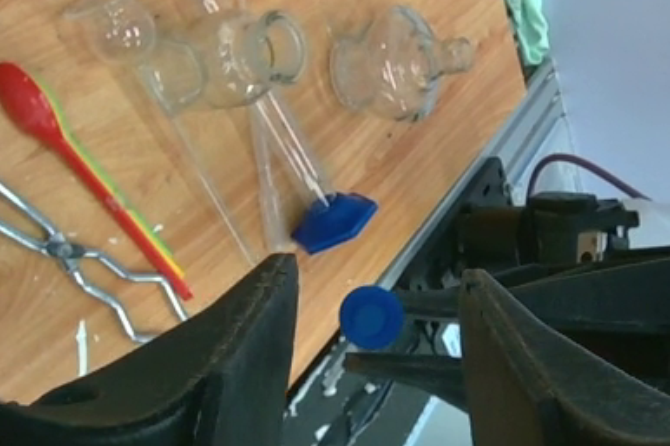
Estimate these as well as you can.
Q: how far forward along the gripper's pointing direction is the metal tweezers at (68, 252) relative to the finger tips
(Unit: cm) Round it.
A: 9 cm
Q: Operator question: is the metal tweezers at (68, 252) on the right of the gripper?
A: No
